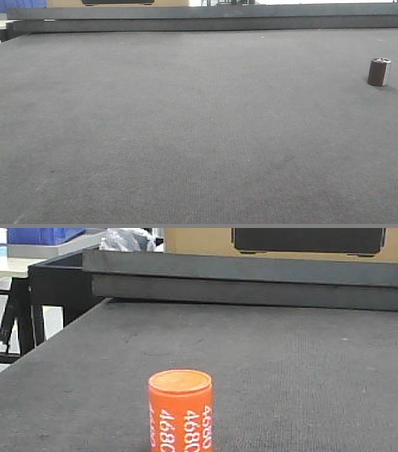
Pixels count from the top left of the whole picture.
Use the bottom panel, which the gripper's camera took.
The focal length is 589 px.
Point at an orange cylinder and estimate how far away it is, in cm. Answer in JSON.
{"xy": [181, 428], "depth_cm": 41.6}
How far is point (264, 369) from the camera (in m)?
0.689
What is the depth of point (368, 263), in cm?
92.6
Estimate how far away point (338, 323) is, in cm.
87.6
